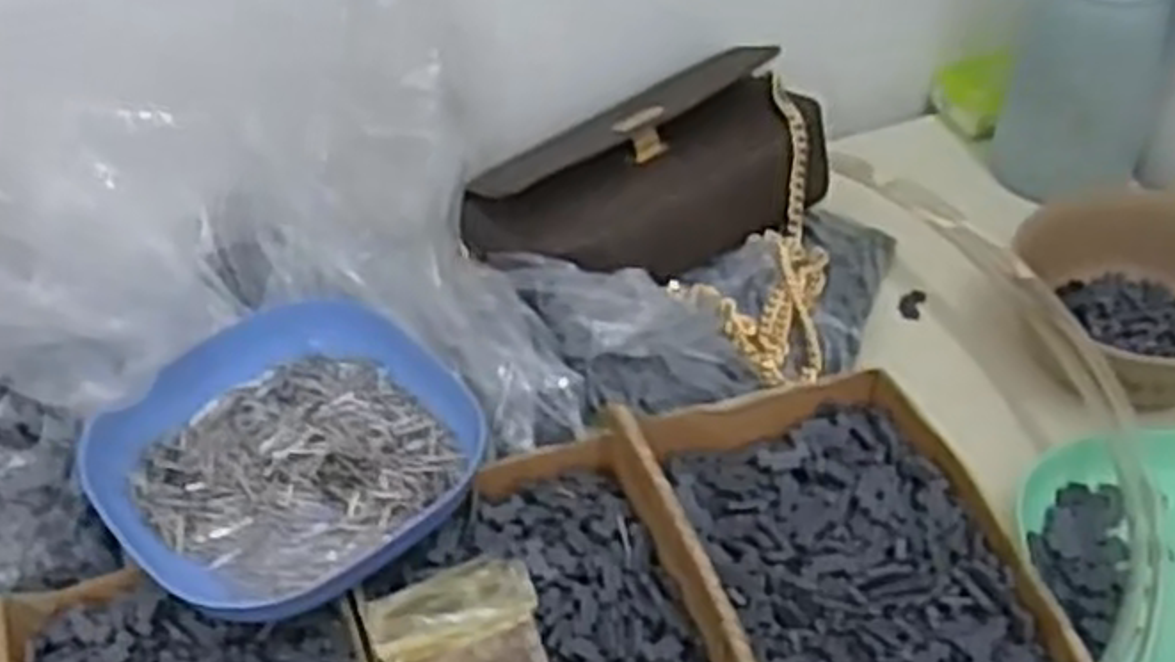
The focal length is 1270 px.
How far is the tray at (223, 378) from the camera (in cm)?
51.7
